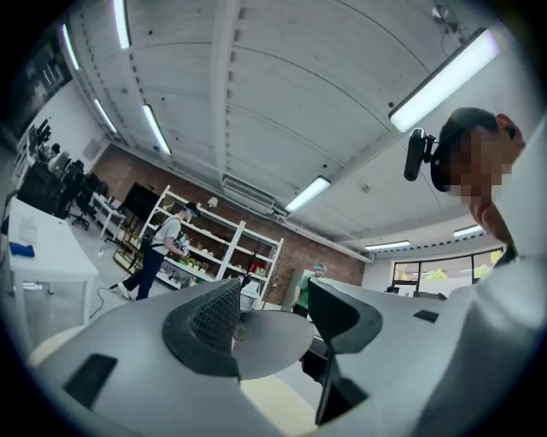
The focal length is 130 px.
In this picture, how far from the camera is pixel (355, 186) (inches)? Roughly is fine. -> ~72 in
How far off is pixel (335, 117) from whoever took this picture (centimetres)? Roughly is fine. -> ~108 cm
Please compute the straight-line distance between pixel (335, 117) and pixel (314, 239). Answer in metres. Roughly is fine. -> ~3.18 m
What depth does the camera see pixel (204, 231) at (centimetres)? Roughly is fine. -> ~255 cm
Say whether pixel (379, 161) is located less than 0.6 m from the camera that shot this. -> No
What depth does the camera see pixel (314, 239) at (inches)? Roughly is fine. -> ~146 in
